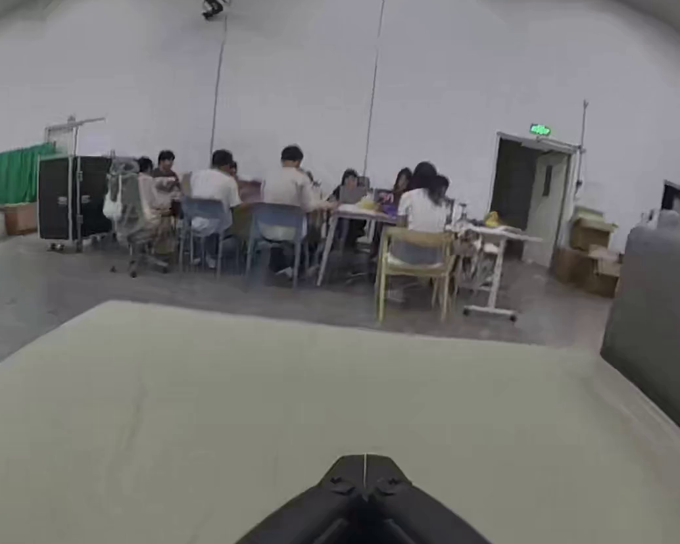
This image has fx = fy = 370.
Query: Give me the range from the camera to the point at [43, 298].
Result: ~2.64 metres
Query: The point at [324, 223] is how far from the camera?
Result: ~3.76 metres
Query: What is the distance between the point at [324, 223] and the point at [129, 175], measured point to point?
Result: ~1.97 metres
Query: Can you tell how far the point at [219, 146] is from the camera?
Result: ~5.82 metres
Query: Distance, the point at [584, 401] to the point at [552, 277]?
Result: ~5.25 metres
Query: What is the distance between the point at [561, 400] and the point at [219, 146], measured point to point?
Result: ~6.10 metres
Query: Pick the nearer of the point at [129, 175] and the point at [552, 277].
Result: the point at [129, 175]
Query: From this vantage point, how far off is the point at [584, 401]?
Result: ~0.86 metres
